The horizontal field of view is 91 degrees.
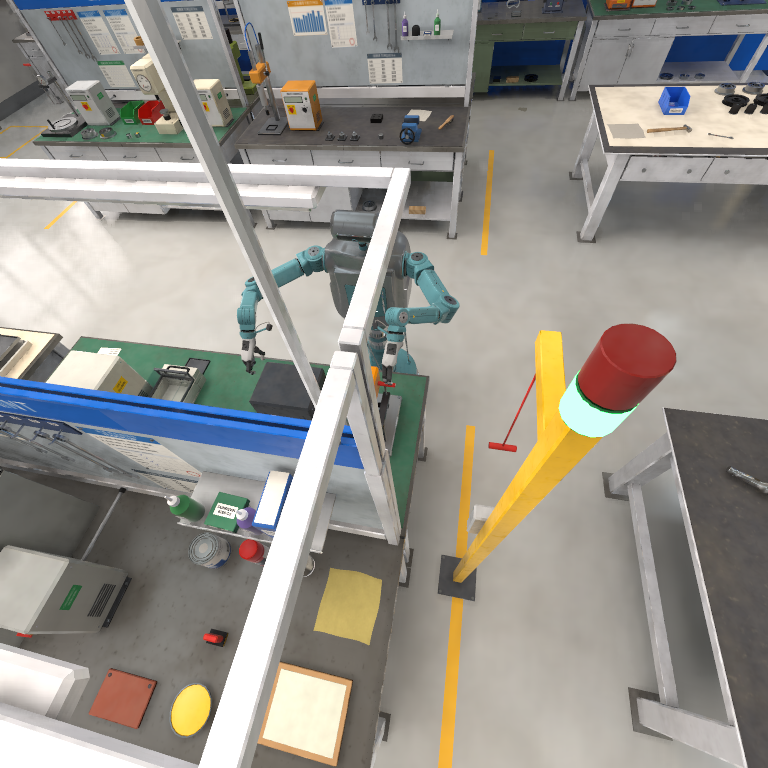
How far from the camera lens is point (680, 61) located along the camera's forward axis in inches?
201.32

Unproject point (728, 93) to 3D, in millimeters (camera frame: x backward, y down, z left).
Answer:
(-3190, -2470, -2929)

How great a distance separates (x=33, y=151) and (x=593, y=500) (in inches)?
325.40

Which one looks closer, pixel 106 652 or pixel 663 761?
pixel 106 652

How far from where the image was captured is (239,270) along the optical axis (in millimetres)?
3672

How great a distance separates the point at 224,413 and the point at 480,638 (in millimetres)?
1904

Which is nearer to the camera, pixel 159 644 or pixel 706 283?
pixel 159 644

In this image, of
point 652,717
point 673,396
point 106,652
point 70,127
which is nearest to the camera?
point 106,652

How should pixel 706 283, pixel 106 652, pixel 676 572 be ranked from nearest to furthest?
pixel 106 652 < pixel 676 572 < pixel 706 283

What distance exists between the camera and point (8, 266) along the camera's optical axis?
13.116 ft

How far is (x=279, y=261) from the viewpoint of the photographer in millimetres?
3701

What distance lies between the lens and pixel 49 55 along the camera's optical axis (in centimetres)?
365.6

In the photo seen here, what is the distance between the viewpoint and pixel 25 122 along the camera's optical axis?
6.120 m

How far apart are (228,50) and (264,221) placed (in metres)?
1.415

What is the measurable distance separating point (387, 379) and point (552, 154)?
14.730 ft

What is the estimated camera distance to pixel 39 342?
7.016ft

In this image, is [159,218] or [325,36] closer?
[325,36]

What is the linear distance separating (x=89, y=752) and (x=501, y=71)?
7.151m

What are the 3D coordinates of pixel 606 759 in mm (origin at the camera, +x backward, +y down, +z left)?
(-1658, 1659, -983)

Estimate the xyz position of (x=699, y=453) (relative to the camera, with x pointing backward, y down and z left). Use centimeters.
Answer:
(-156.1, 28.9, -131.3)

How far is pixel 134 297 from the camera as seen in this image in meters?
3.573

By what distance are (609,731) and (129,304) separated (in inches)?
177.77

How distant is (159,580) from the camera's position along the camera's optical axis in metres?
1.406
